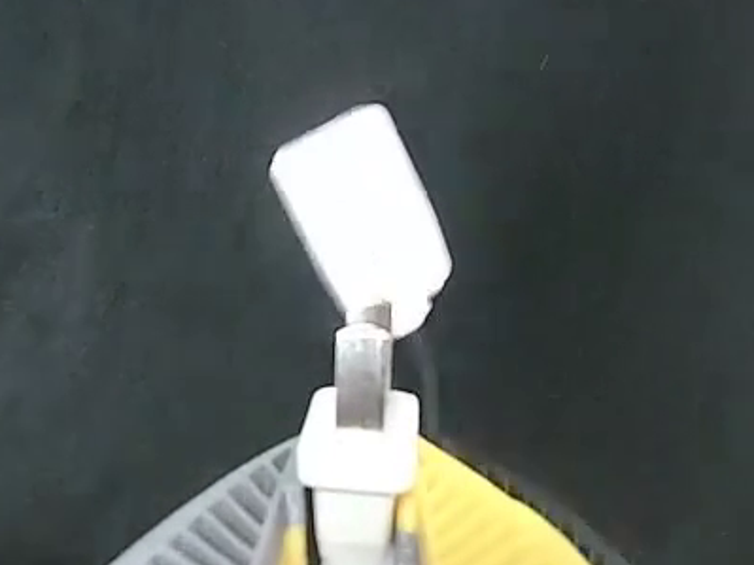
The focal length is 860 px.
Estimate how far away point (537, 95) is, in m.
0.255
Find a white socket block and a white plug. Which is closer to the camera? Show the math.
White socket block: at (361, 229), depth: about 22.8 cm
White plug: at (356, 437), depth: about 12.0 cm
Compare the depths: 12.0 < 22.8
Closer: white plug
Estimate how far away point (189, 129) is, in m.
0.226
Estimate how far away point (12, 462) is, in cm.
22.6
